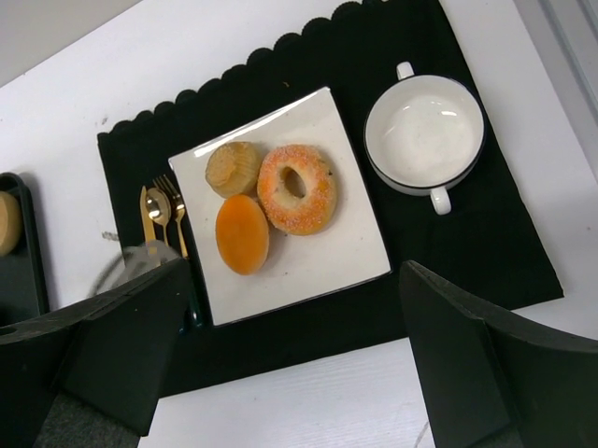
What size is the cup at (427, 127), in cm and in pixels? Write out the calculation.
True size: about 11.3 cm
Edge pixels: (395, 189), (453, 80)
Apparent size = sqrt((453 - 395)^2 + (189 - 80)^2) = 123 px
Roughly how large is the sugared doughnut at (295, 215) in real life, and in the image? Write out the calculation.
True size: about 9.3 cm
Edge pixels: (297, 145), (297, 234)
Apparent size = 234 - 145 = 89 px
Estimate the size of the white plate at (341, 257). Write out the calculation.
True size: about 21.2 cm
Edge pixels: (246, 125), (304, 300)
Apparent size = sqrt((304 - 246)^2 + (300 - 125)^2) = 184 px
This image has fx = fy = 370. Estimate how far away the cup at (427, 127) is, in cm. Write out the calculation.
Distance from the camera = focal length * true size / apparent size = 370 * 11.3 / 123 = 34.0 cm
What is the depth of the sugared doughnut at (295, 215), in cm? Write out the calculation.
Distance from the camera = focal length * true size / apparent size = 370 * 9.3 / 89 = 38.7 cm
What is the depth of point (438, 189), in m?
0.328
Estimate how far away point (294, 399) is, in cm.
40.5
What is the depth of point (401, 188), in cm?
35.1
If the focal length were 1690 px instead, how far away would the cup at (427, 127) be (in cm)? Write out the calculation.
Distance from the camera = focal length * true size / apparent size = 1690 * 11.3 / 123 = 155.3 cm
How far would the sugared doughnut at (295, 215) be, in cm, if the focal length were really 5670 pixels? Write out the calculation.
Distance from the camera = focal length * true size / apparent size = 5670 * 9.3 / 89 = 592.5 cm
